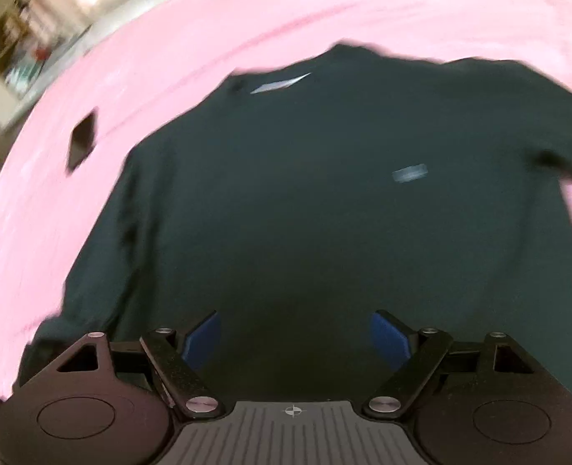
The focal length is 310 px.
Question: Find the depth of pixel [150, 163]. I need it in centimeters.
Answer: It's roughly 41.5 centimeters from the lens.

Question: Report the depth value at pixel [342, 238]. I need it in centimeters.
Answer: Somewhere near 28.0 centimeters.

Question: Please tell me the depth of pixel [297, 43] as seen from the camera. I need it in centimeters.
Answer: Approximately 46.4 centimeters.

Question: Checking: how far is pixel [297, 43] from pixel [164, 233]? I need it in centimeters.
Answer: Around 38.4 centimeters.

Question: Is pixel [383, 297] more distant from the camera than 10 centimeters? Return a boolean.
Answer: True

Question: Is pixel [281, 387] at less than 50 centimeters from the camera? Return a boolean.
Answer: True

